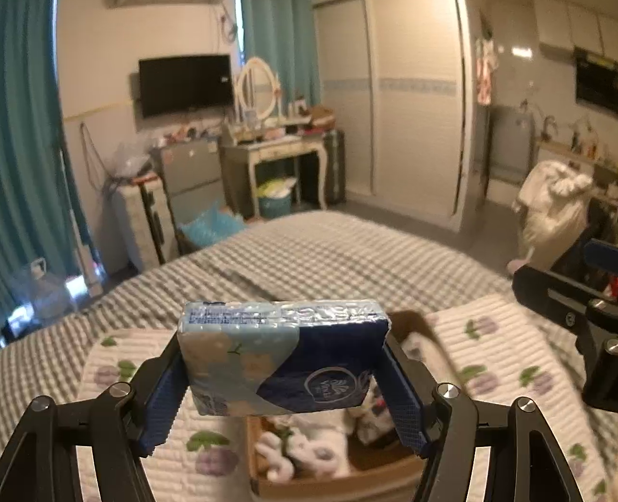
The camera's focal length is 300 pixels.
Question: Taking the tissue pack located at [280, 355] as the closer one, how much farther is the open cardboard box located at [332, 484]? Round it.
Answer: approx. 7 cm

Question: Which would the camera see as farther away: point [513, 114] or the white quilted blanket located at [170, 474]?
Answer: point [513, 114]

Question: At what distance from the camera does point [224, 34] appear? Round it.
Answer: approx. 181 cm

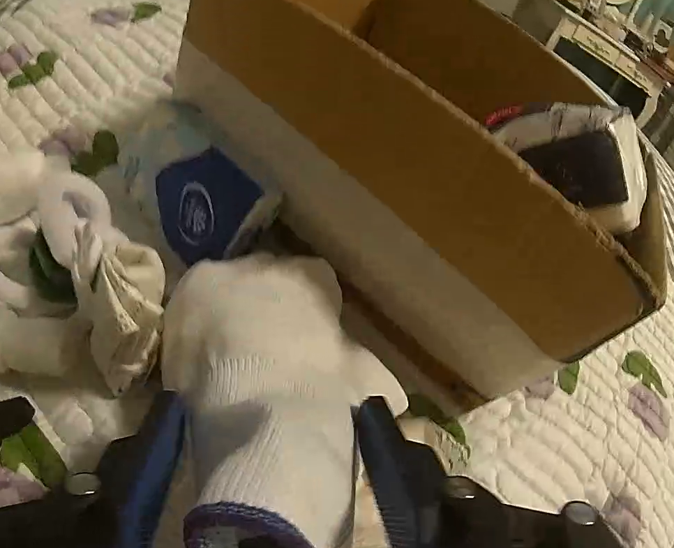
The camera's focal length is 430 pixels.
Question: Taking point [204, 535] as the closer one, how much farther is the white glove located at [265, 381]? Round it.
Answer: approx. 4 cm

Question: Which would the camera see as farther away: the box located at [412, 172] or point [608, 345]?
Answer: point [608, 345]

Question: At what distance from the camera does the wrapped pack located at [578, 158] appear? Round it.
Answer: approx. 15 cm

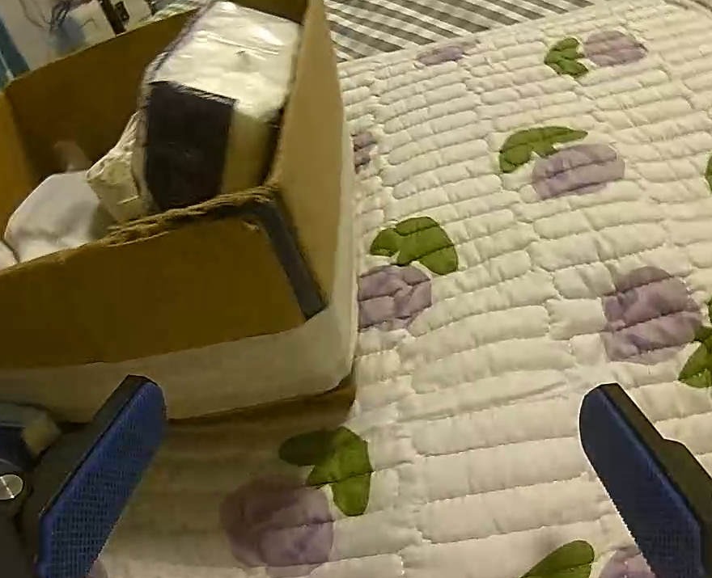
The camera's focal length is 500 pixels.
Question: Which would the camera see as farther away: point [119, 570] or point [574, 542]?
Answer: point [119, 570]

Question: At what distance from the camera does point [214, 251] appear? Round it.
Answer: approx. 12 cm

